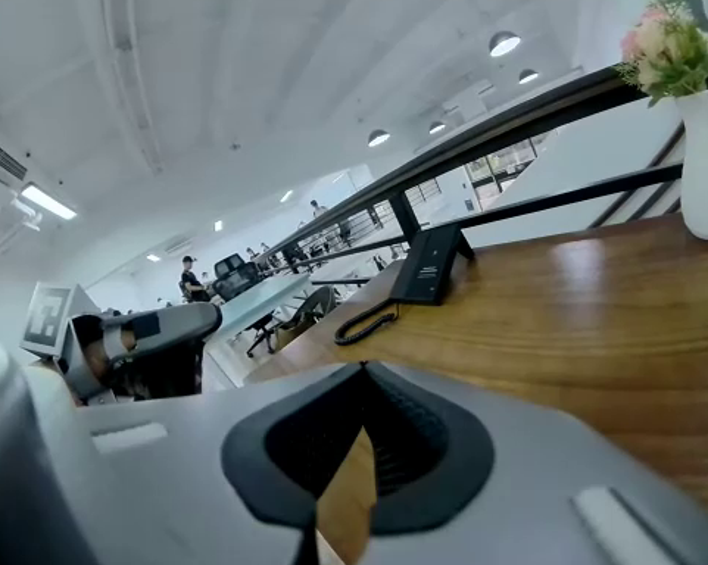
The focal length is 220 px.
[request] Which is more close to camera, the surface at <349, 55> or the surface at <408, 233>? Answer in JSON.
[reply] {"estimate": "surface at <408, 233>"}
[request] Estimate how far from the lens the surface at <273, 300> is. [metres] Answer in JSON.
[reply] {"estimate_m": 1.15}
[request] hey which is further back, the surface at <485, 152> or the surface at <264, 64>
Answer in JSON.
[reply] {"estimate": "surface at <264, 64>"}
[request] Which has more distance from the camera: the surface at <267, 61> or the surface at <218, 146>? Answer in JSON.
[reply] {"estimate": "surface at <218, 146>"}
